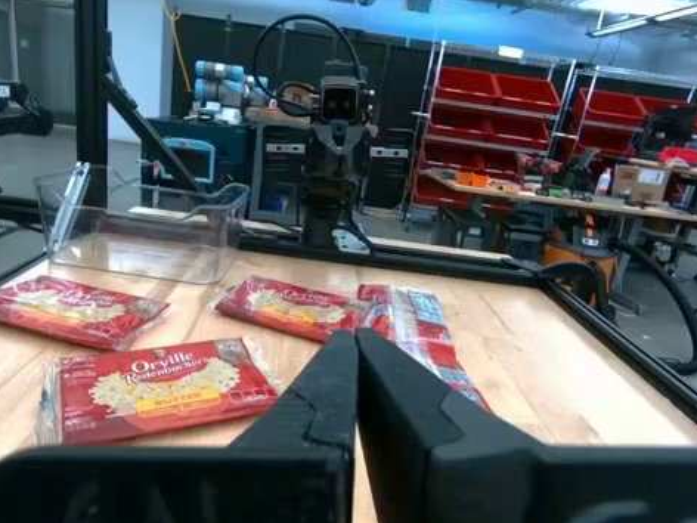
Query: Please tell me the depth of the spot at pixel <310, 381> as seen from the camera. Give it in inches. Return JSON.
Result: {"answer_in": 3.0}
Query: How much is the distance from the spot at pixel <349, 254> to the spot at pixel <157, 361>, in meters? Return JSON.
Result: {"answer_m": 0.409}
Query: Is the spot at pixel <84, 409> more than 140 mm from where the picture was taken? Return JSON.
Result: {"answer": true}
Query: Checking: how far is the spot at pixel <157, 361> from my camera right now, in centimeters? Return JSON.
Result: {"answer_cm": 38.6}
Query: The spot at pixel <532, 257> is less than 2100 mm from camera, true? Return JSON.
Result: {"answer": false}
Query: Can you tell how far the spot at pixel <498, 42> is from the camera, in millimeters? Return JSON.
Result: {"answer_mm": 4379}
